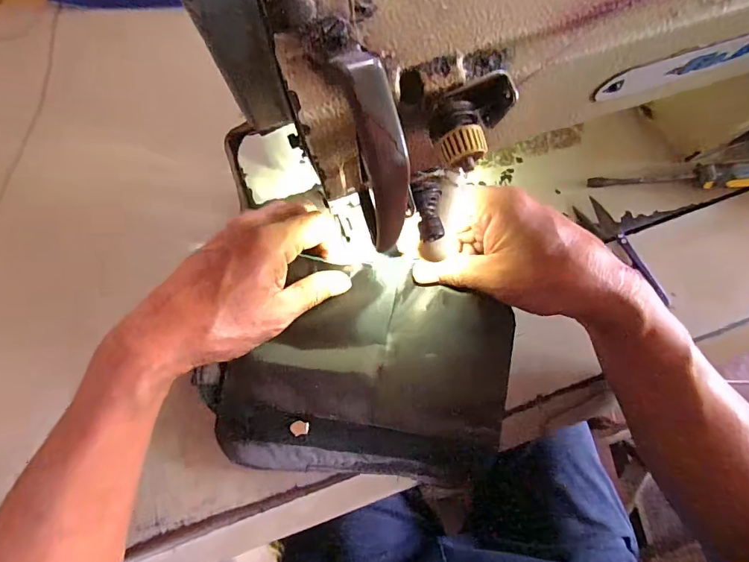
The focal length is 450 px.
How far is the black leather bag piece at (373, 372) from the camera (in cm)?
30.3
